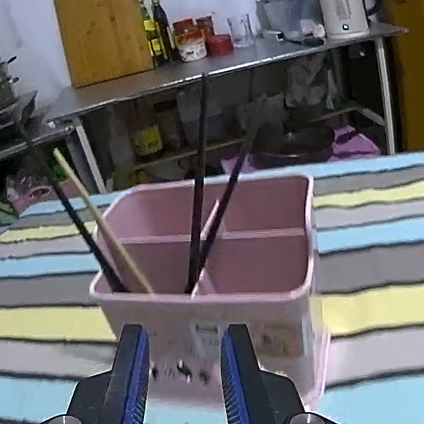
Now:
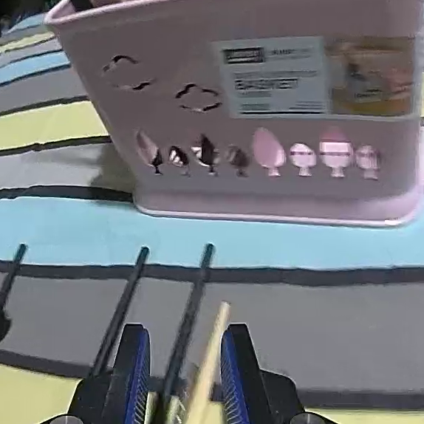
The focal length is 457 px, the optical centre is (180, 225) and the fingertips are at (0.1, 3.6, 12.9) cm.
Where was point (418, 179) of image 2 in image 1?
[318, 383]
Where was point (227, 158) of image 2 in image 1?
[198, 376]
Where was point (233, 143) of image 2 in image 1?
[201, 369]
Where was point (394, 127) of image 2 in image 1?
[293, 362]
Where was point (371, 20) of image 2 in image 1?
[277, 315]
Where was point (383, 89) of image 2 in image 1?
[284, 347]
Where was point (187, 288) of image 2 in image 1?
out of view
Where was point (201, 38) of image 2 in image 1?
[183, 319]
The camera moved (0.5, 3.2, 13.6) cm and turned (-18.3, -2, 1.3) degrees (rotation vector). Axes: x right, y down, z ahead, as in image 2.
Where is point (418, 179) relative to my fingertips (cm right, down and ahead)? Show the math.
In image 1: (318, 383)
Lens distortion: too large to triangulate
Estimated depth ~ 17.6 cm
Right of the camera ~ 10.2 cm
Down from the camera ~ -2.0 cm
From the fingertips = (right, down, depth) - fingertips = (10.2, -2.0, 17.6) - (0.1, 3.6, 12.9) = (10.1, -5.6, 4.7) cm
Would closing now pinch that exact spot? no
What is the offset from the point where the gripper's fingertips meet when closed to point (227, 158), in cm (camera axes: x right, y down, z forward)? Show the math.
In image 1: (198, 376)
Lens distortion: too large to triangulate
Estimated depth ~ 19.2 cm
Right of the camera = (x - centre x) * depth / focal length = (227 - 180) * 19.2 / 457 = 2.0 cm
Down from the camera = (y - centre y) * depth / focal length = (158 - 225) * 19.2 / 457 = -2.8 cm
From the fingertips = (right, down, depth) - fingertips = (2.0, -2.8, 19.2) - (0.1, 3.6, 12.9) = (1.9, -6.4, 6.3) cm
Would closing now pinch that exact spot? no
